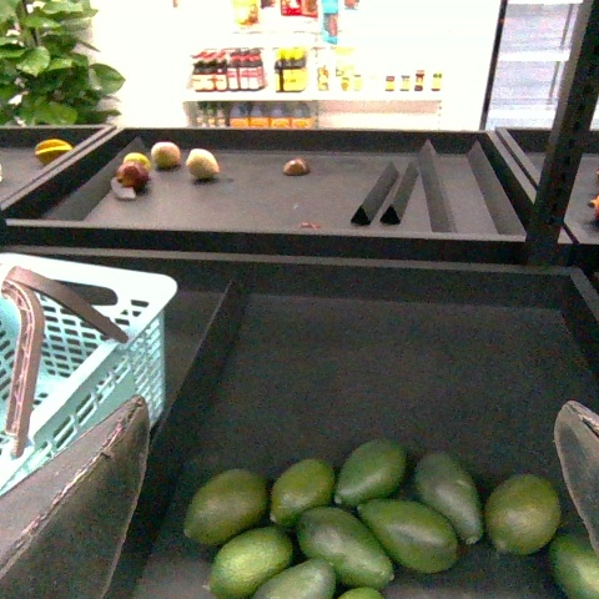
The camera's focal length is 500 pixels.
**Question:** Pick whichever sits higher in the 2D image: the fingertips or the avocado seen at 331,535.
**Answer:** The fingertips

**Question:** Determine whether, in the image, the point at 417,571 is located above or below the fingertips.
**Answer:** Below

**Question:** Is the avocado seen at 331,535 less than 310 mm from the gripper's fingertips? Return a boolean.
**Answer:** False

